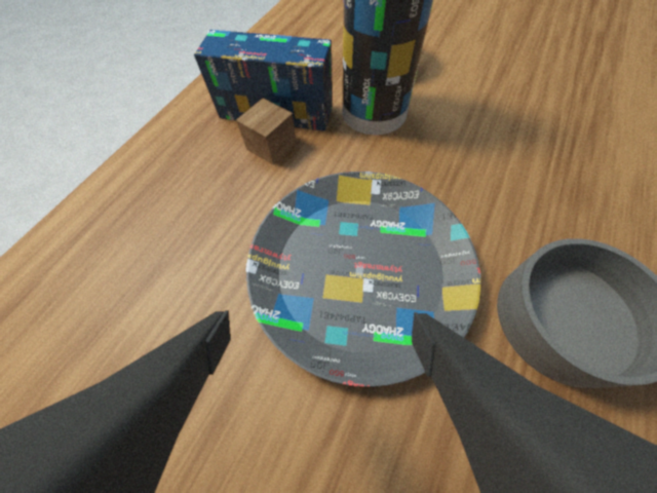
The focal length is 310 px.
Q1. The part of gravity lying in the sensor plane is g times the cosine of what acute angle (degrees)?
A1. about 62°

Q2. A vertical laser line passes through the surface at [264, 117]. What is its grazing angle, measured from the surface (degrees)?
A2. about 90°

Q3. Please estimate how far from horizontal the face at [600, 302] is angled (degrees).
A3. about 0°

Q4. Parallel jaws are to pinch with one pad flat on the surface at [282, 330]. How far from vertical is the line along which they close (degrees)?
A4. about 34°

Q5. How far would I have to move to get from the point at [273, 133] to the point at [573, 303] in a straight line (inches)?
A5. about 10 in

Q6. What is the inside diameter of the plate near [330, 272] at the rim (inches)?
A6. about 6 in

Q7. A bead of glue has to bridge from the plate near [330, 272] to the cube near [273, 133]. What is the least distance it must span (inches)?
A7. about 2 in

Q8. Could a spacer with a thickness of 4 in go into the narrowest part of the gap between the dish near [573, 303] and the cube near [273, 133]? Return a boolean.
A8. true

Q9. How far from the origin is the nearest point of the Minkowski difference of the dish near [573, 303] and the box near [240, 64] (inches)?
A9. about 8 in

